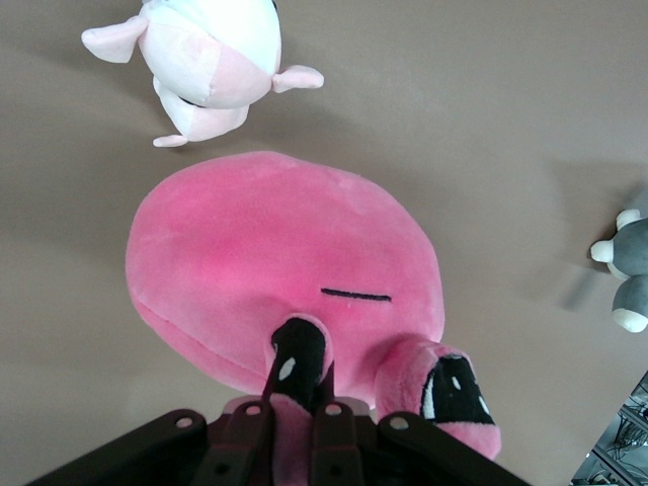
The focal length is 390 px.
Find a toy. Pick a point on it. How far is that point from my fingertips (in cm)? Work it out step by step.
Where the fingertips would meet: at (302, 395), depth ~ 16.4 cm
Toy: at (275, 265), depth ~ 17.4 cm
Forward = object depth - fingertip depth = 17.4 - 16.4 = 1.0 cm
Right of the fingertips ~ -1.2 cm
Down from the fingertips ~ -5.4 cm
Straight-line distance = sqrt(forward**2 + right**2 + down**2) = sqrt(1.0**2 + (-1.2)**2 + (-5.4)**2) = 5.6 cm
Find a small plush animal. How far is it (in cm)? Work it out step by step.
Position in the image: (624, 252)
Opposite edges: (619, 215), (619, 324)
Apparent size = 324 - 215 = 109 px
True size ~ 19.0 cm
Depth = focal length * true size / apparent size = 390 * 19.0 / 109 = 68.0 cm
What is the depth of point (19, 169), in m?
0.390
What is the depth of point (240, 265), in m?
0.173
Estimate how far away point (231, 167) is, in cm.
20.0
